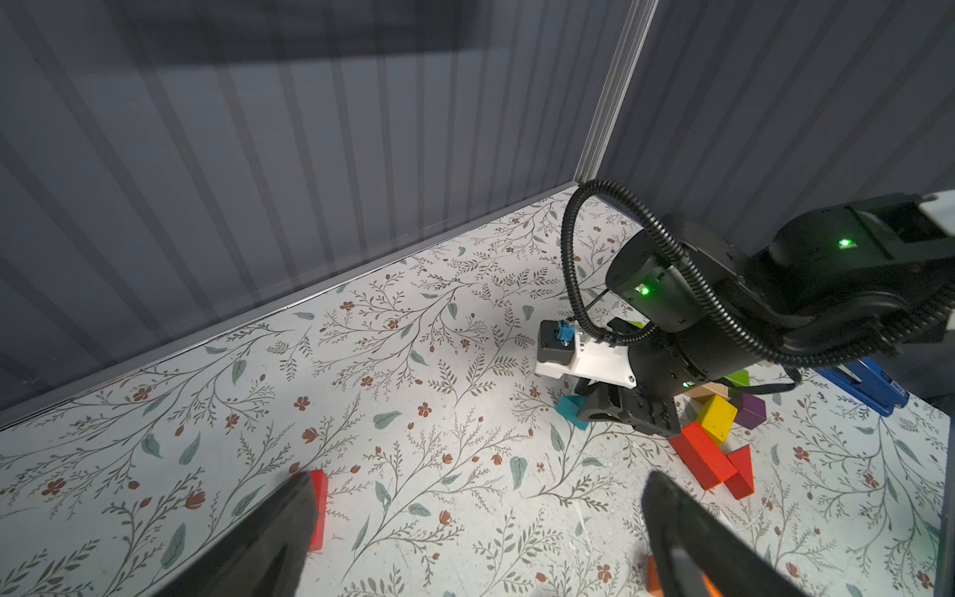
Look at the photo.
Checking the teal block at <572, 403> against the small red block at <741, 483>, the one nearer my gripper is the teal block.
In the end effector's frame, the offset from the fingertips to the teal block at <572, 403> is 4.5 inches right, 7.9 inches down and 9.6 inches forward.
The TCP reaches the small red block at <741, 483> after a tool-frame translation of 11.5 inches right, 9.8 inches down and 7.1 inches forward.
